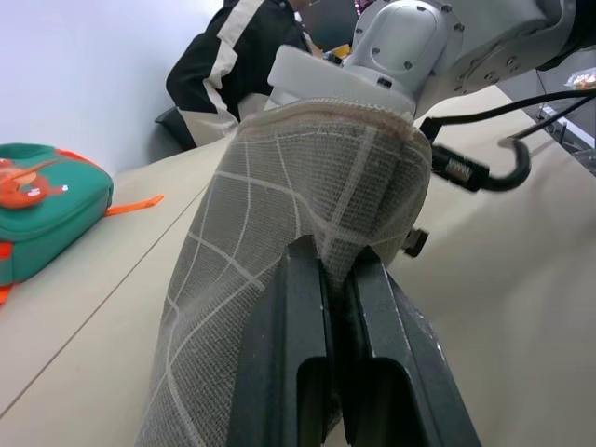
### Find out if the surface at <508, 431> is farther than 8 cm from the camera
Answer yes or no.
yes

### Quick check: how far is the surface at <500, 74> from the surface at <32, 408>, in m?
Somewhere around 0.380 m.

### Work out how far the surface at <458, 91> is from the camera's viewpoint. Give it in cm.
It's about 22.7 cm away.

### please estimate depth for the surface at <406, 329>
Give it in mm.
Estimated at 64 mm.

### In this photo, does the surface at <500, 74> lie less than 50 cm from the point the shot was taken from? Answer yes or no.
yes

